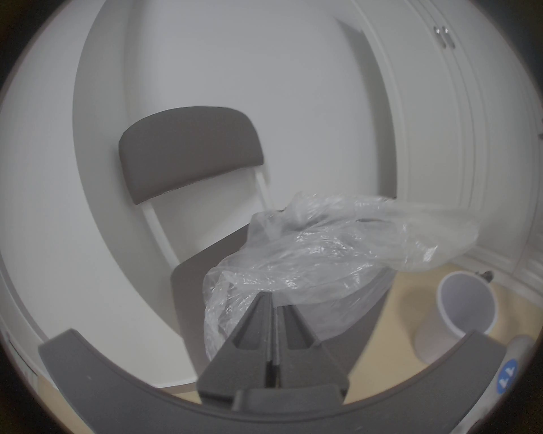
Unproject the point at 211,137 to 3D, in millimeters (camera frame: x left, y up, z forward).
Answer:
(155, 208, 333)

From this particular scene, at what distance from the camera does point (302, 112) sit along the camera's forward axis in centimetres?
51.8

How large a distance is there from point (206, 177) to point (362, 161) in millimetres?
853

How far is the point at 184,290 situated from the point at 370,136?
115.5cm

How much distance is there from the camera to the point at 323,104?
550 millimetres

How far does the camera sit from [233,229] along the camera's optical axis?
20.04 inches

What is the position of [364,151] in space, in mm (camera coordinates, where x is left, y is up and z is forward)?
(-569, 401, 750)

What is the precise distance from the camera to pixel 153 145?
0.25 metres

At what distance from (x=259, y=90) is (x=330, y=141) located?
1.277ft

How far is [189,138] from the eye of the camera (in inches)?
11.77

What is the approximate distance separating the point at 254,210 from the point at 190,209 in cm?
22.0

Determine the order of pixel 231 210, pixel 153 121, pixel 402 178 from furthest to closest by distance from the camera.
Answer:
pixel 402 178
pixel 231 210
pixel 153 121

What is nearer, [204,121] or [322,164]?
[204,121]

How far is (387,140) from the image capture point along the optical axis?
849 millimetres

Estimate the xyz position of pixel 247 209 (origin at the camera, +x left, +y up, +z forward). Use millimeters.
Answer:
(87, 28, 516)

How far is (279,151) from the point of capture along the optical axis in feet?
1.71

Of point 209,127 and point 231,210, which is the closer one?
point 209,127

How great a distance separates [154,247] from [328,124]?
0.81m

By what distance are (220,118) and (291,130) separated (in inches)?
11.34

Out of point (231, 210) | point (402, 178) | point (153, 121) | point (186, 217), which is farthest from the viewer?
point (402, 178)

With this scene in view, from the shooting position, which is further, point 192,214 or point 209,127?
point 192,214

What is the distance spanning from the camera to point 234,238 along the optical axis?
357mm

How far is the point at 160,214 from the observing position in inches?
15.23
